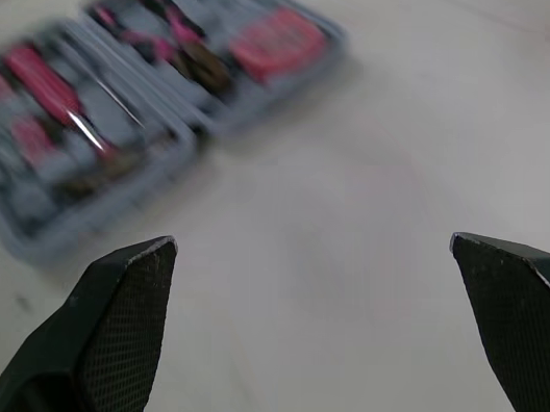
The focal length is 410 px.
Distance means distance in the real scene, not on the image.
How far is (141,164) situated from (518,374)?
0.213 meters

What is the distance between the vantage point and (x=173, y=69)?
286mm

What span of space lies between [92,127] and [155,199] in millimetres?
68

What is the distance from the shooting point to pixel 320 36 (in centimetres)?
27.9

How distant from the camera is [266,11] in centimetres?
31.7

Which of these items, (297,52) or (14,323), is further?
(297,52)

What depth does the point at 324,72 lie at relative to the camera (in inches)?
11.11

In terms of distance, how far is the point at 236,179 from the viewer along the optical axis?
0.248 meters

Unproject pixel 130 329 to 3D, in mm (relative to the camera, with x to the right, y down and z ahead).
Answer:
(-25, 21, 70)

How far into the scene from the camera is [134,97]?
274mm

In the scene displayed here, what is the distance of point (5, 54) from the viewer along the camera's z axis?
320 mm

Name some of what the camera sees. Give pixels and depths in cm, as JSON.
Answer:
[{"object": "case", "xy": [102, 102], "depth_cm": 27.8}]

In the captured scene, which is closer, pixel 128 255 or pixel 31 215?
pixel 128 255

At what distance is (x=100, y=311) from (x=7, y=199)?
0.752ft

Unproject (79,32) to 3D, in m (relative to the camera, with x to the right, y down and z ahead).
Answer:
(-0.152, -0.135, 0.319)

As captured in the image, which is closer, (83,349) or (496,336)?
(83,349)

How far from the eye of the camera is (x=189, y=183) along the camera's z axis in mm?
250

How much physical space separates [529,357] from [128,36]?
329 mm
